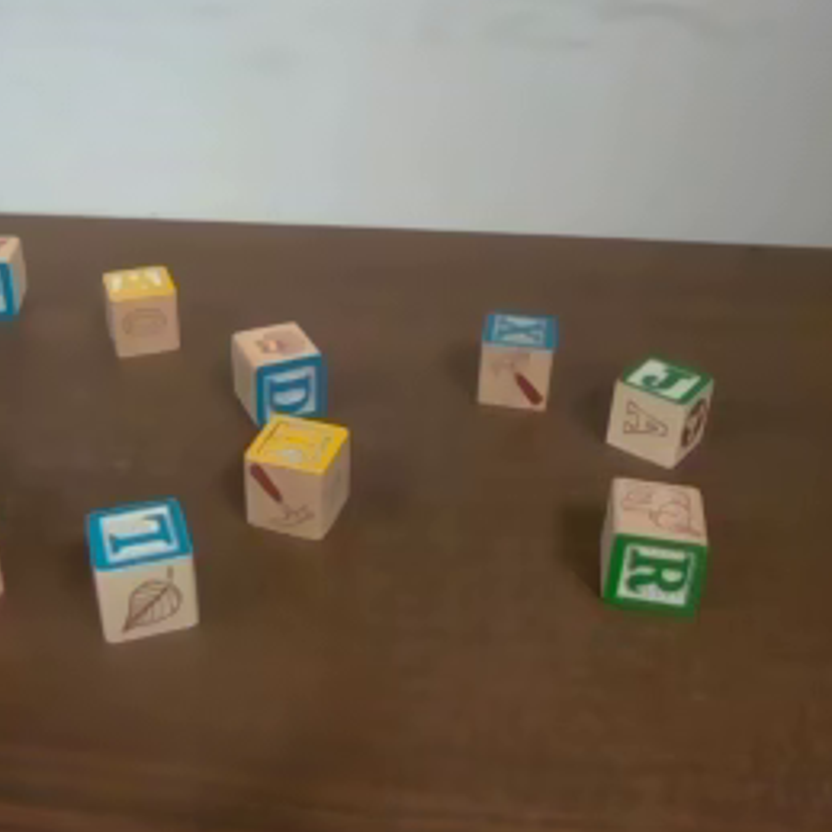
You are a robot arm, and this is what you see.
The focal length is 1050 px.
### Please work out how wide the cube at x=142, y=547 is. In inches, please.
1.2in

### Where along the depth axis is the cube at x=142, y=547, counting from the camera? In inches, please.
12.8in

